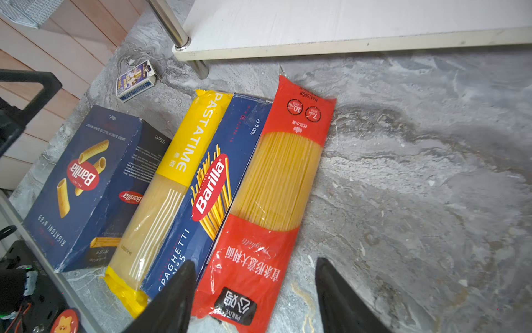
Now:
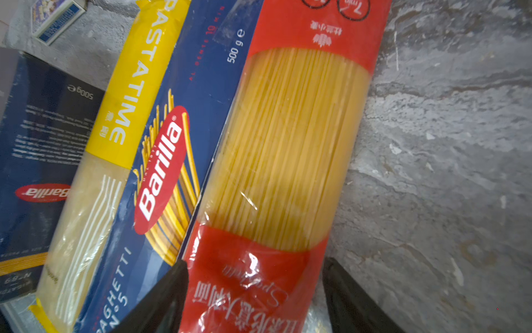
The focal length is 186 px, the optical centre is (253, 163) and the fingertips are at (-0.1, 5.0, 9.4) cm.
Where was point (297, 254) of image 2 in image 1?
[282, 233]
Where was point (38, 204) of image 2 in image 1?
[126, 204]
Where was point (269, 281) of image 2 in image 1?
[266, 246]
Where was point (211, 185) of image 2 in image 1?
[238, 196]
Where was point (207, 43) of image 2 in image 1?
[240, 124]
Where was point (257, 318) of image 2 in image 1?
[259, 264]
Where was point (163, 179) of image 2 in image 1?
[212, 191]
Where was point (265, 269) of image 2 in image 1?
[264, 240]
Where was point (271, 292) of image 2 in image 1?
[267, 251]
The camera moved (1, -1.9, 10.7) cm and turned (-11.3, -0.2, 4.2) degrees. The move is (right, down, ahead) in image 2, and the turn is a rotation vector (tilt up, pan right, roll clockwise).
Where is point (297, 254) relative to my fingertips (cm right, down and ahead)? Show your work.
Same point in image 1: (282, 233)
Lens distortion: small
Corrected for the turn = (282, 233) rotated by (11.3, 0.2, -4.2) degrees = (285, 191)
Shift in y = 191 − 254 = -63 px
Pixels from centre = 191 − 163 = 28 px
Depth = (focal length × move down − pixels from centre × move ahead) / shift = (186 × (-1.9) − 28 × 10.7) / (-63) = (-353.4 − 299.6) / (-63) = -653 / (-63) = 10.4 cm
Right of the camera ≈ 2.5 cm
Down from the camera ≈ 4.8 cm
Offset = (right, down, depth) − fingertips = (2.5, 4.8, 10.4) − (-0.1, 5.0, 9.4) = (2.6, -0.2, 1.0) cm
If I closed now, would that point be between the fingertips? maybe
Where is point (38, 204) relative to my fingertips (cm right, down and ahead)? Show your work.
Same point in image 1: (126, 204)
Lens distortion: small
Corrected for the turn = (126, 204) rotated by (11.3, 0.2, -4.2) degrees = (132, 175)
Shift in x = 132 − 38 = 94 px
Pixels from centre = 132 − 253 = -121 px
Depth = (focal length × move right − pixels from centre × move ahead) / shift = (186 × 1 − (-121) × 10.7) / 94 = (186 − (-1294.7)) / 94 = 1480.7 / 94 = 15.8 cm
Right of the camera ≈ -18.3 cm
Down from the camera ≈ 3.3 cm
Offset = (right, down, depth) − fingertips = (-18.3, 3.3, 15.8) − (-0.1, 5.0, 9.4) = (-18.2, -1.7, 6.4) cm
If I closed now, would that point be between the fingertips? no
